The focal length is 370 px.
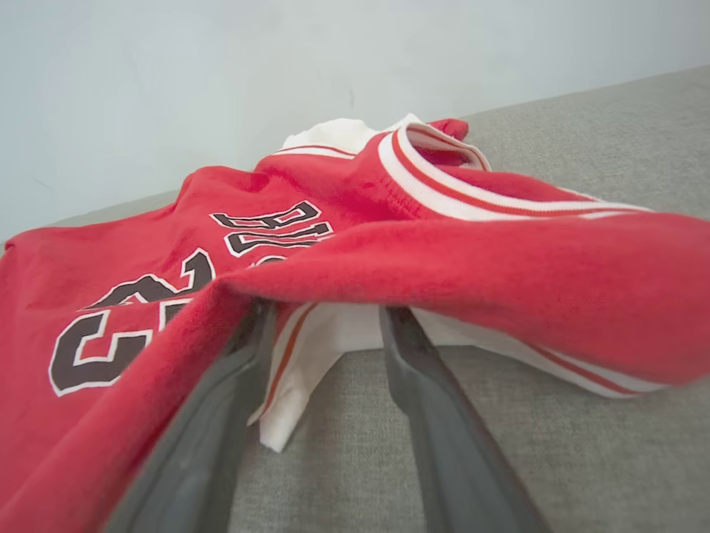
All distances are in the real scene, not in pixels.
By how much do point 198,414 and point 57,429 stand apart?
0.463 ft

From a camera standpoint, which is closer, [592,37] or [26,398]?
[26,398]

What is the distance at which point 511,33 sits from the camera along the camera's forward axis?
42.2 cm

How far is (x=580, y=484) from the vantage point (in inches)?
3.65

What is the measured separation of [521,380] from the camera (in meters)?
0.118

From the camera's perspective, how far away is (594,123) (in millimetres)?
237

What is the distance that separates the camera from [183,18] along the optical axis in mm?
450

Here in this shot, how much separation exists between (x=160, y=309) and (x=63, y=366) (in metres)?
0.058

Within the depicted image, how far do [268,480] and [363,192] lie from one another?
0.142 meters

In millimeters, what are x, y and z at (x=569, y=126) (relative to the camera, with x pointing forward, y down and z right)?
(245, -92, 141)

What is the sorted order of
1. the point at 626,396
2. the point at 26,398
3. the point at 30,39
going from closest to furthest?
the point at 626,396
the point at 26,398
the point at 30,39

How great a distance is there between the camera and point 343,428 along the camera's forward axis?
12.2cm

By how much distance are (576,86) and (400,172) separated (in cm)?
40.3

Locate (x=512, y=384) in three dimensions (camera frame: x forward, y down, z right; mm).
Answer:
(118, 40, 53)

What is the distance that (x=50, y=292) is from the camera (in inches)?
8.96

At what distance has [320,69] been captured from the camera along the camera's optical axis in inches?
18.40

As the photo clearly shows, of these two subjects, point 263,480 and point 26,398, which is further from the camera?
point 26,398

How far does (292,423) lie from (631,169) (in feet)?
0.669

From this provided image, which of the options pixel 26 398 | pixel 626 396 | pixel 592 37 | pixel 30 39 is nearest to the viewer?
pixel 626 396

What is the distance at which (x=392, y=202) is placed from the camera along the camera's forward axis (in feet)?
0.560

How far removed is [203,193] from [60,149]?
498 millimetres

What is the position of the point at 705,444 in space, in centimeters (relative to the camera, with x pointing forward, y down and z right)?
(9.1, 4.8, 9.5)

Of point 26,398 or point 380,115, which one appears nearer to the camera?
point 26,398
